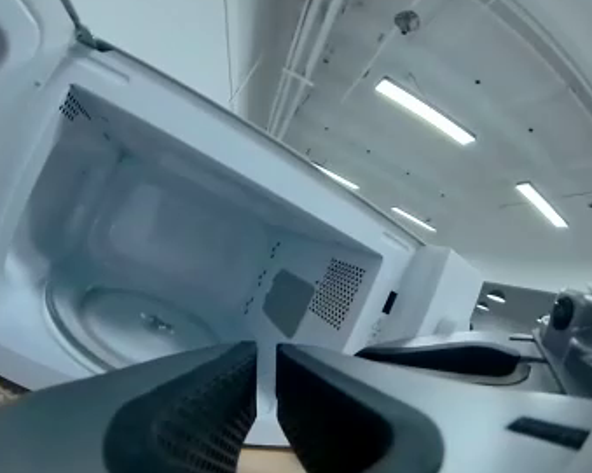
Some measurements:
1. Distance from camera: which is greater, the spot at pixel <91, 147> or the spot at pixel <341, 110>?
the spot at pixel <341, 110>
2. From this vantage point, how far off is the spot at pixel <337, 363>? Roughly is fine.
about 88 mm
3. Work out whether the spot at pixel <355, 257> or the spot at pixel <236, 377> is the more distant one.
the spot at pixel <355, 257>
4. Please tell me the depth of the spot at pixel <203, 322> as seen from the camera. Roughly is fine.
about 366 mm
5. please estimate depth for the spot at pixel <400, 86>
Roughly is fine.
about 2270 mm
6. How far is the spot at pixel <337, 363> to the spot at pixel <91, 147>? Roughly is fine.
about 294 mm
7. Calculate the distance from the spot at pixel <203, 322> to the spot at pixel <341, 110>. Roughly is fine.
about 4388 mm
